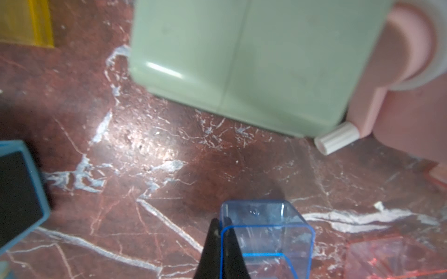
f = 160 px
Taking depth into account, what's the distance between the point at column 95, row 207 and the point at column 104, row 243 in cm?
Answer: Approximately 2.9 centimetres.
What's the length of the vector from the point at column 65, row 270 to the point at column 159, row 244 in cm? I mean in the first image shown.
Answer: Approximately 7.4 centimetres.
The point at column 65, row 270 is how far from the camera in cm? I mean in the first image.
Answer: The depth is 11.7 centimetres.
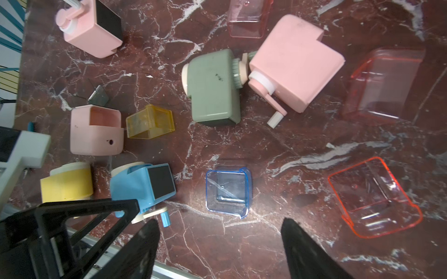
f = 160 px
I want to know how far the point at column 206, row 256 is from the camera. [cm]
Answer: Looks like 23.5 centimetres.
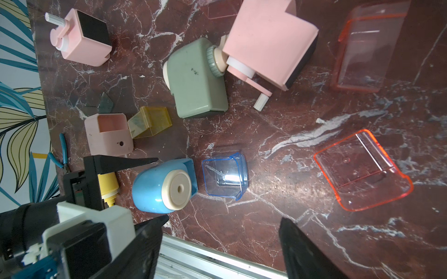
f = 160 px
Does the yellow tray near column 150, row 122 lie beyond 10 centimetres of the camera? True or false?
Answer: true
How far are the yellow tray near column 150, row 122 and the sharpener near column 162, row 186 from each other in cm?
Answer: Just about 9.7 centimetres.
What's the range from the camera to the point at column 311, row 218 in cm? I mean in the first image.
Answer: I'd say 11.5 centimetres.
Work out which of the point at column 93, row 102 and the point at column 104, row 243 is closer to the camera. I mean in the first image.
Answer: The point at column 93, row 102 is closer to the camera.
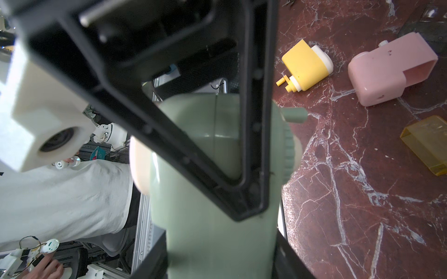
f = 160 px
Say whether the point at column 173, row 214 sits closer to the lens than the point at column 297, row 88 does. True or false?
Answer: true
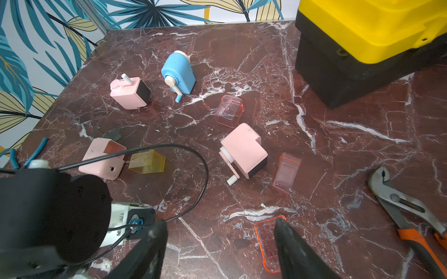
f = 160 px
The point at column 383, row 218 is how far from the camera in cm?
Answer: 24.4 centimetres or so.
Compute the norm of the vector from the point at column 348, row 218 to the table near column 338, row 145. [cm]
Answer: Looks like 12.0 centimetres.
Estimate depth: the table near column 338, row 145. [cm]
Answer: The table near column 338, row 145 sits about 30.1 centimetres away.
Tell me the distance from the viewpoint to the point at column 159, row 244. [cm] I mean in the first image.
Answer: That's 11.4 centimetres.
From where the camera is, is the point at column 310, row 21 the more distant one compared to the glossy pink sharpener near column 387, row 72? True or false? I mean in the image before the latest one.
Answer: true
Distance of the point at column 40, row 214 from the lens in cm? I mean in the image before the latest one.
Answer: Roughly 59.8 centimetres.
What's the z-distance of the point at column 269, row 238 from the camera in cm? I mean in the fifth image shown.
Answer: Close to 26.4 centimetres.
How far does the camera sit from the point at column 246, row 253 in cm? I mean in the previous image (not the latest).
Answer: It's 6.7 centimetres away.
